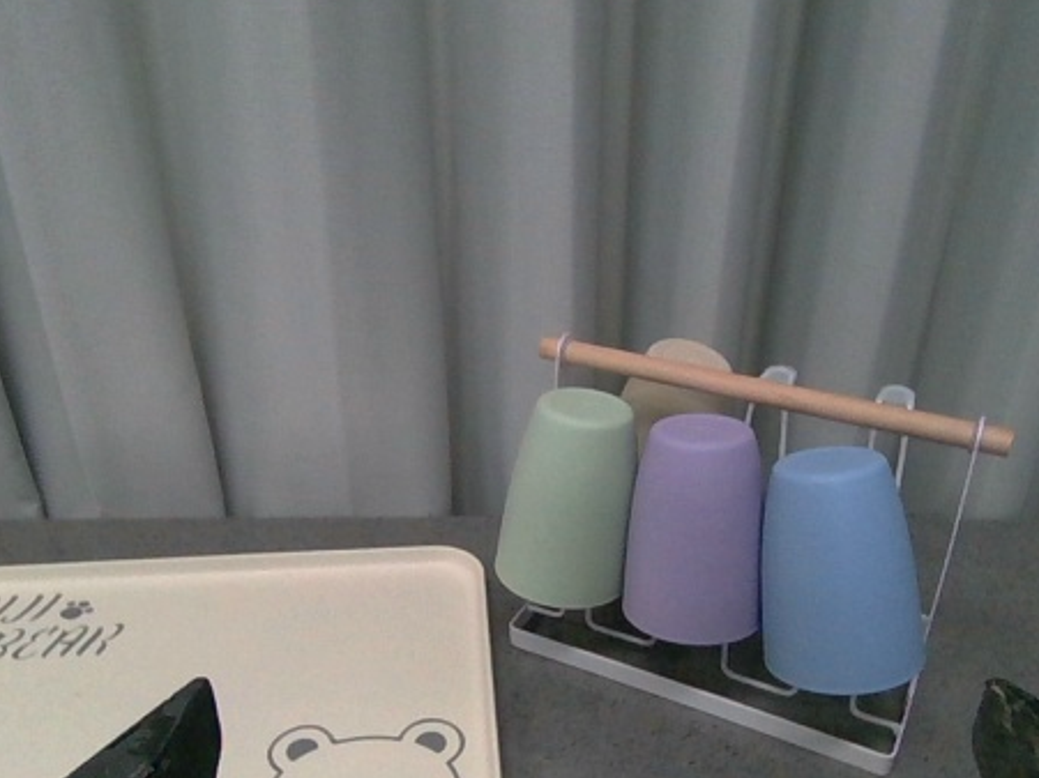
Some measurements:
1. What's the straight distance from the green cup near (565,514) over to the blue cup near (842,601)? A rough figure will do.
Approximately 14 centimetres.
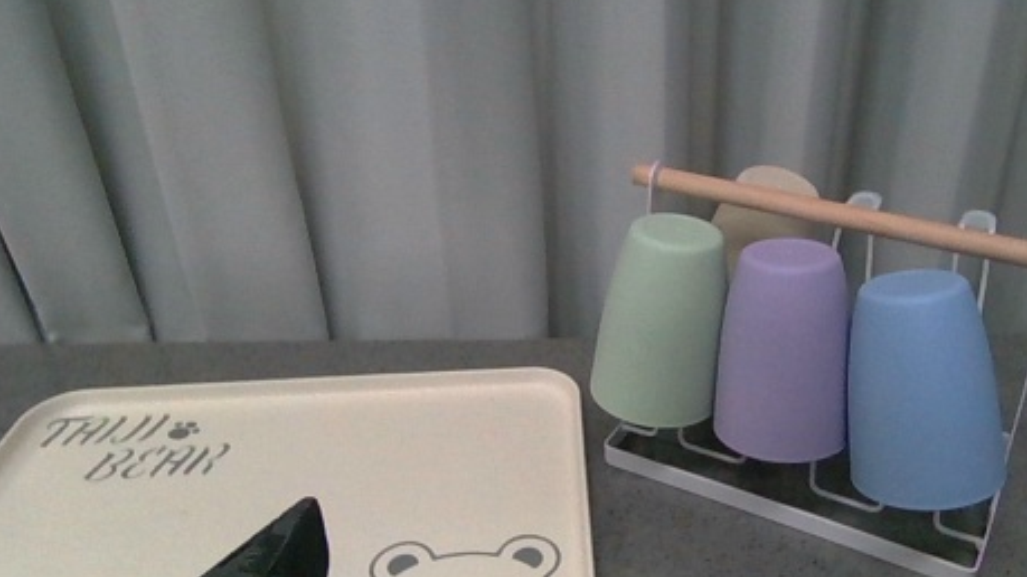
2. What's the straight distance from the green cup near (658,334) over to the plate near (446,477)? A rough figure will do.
Approximately 17 centimetres.
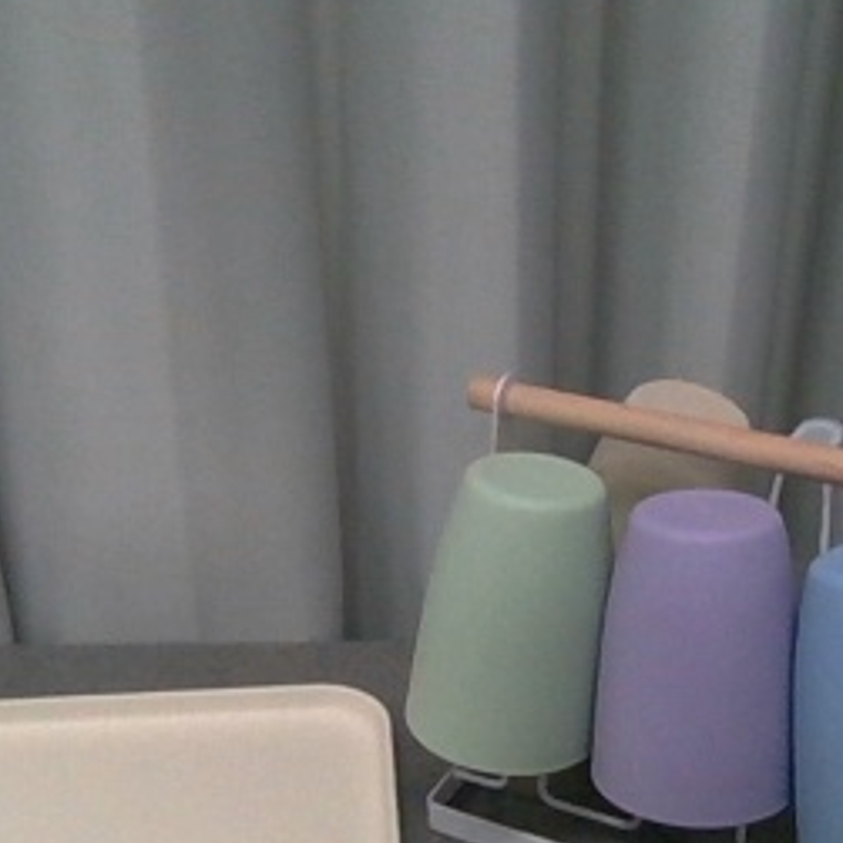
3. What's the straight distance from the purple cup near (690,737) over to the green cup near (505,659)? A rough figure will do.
Approximately 7 centimetres.
